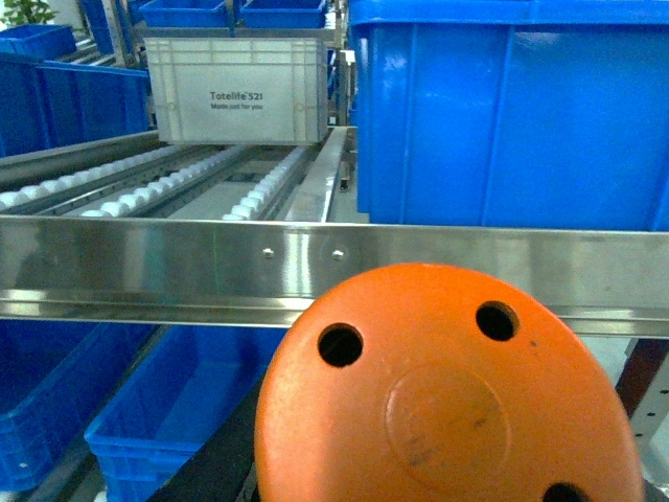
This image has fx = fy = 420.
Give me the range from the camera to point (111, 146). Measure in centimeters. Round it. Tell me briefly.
From where the picture was taken, point (111, 146) is about 85 centimeters away.
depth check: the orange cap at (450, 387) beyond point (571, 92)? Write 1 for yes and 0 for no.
0
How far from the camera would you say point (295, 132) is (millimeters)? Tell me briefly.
Along the camera's viewing axis, point (295, 132) is 959 millimeters out.
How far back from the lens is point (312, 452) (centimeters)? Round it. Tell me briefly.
The range from the camera to point (312, 452) is 7 centimeters.
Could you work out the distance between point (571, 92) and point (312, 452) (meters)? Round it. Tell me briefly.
From point (571, 92) to point (312, 452) it is 0.32 meters.
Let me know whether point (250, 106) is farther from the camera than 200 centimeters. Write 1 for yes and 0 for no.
0
